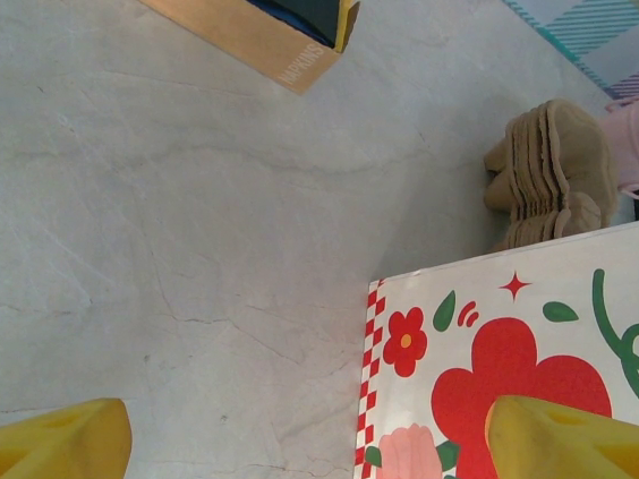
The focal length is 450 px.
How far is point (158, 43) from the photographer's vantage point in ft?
0.982

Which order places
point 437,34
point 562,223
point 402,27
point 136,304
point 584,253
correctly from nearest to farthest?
point 584,253 → point 136,304 → point 562,223 → point 402,27 → point 437,34

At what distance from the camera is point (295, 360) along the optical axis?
0.304 metres

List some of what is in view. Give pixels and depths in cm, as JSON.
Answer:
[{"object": "napkin box", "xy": [244, 31], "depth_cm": 30.3}]

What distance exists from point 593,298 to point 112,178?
0.262 metres

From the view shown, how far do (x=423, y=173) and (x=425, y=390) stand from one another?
215mm

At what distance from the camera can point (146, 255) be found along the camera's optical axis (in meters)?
0.265

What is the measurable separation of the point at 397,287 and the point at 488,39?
37.1 centimetres

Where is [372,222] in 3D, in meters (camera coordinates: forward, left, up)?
(0.370, -0.043, 0.014)

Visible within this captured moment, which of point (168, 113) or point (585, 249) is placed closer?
point (585, 249)

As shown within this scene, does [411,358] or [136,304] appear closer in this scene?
[136,304]

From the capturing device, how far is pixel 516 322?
0.750ft

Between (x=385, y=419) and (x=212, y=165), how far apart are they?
207mm

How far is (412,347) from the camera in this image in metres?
0.291

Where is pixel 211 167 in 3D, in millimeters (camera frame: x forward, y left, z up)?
(301, 74, 49)

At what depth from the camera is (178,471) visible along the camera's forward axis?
24.8cm

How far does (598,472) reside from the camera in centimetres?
6.2

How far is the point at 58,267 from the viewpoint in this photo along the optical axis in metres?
0.238
